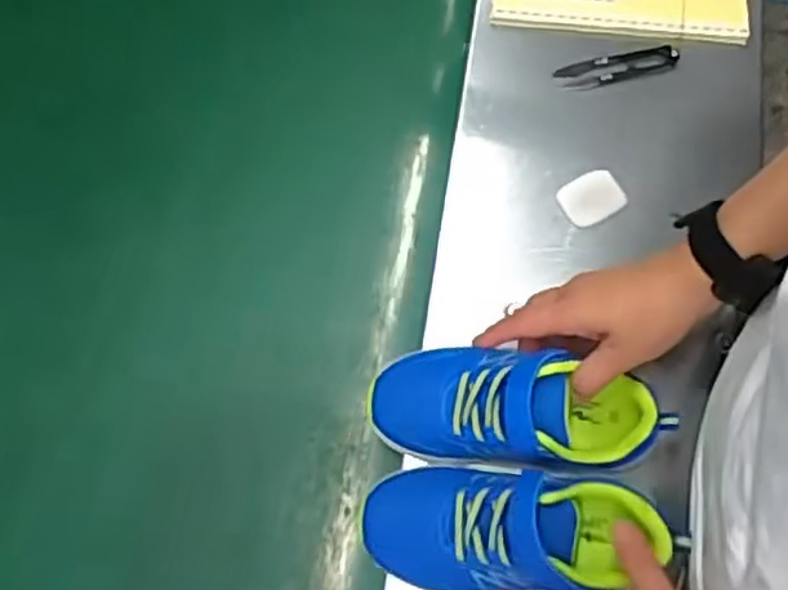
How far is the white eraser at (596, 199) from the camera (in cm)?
60.6
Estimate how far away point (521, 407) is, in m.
0.48
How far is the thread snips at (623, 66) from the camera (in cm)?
64.9
